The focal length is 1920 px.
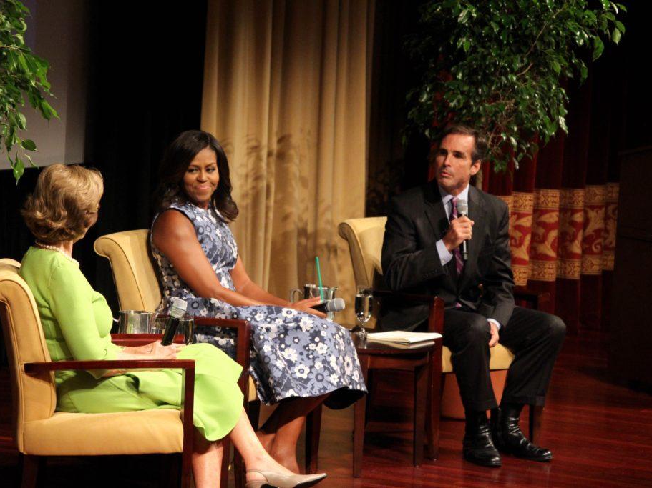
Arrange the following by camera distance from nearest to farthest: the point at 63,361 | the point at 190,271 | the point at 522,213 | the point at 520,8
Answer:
the point at 63,361
the point at 190,271
the point at 520,8
the point at 522,213

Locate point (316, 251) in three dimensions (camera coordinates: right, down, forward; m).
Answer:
(-0.05, 0.05, 11.17)

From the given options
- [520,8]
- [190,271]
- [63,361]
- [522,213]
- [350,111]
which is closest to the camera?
[63,361]

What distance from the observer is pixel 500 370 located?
8.29 metres

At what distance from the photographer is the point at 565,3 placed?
922 cm

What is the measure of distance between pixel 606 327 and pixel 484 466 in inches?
296

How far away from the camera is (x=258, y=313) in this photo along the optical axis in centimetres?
680

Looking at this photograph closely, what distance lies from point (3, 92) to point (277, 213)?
591cm

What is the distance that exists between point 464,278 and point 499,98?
5.69 ft

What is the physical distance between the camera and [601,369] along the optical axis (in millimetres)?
11628

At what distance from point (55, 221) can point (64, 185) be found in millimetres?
103

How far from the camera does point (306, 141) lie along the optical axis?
1101 cm

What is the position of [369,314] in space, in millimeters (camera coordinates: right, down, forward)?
(169, 275, 7450)

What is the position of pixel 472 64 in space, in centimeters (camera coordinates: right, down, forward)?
(71, -87, 932)

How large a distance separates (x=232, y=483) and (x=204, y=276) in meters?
0.75

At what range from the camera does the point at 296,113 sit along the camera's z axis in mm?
10812

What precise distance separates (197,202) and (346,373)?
3.28 ft

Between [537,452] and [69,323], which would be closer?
[69,323]

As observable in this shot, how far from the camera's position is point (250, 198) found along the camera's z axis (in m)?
10.6

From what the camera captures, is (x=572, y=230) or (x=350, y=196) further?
(x=572, y=230)

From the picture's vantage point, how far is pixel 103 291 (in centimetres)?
1046

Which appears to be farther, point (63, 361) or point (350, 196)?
point (350, 196)

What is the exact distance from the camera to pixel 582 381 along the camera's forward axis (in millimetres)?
10900
